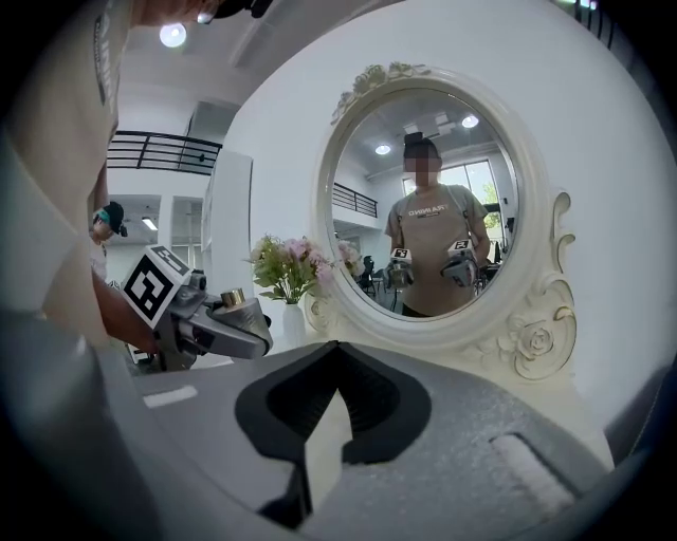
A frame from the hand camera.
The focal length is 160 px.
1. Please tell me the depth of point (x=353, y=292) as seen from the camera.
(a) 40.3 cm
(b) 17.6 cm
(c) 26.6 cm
a
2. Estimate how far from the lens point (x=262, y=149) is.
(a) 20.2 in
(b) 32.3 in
b
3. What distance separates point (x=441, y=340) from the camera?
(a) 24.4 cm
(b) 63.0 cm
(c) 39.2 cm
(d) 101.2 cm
a
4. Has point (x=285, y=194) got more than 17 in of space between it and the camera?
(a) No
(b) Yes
b
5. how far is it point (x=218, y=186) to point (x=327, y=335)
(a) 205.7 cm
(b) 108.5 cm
b
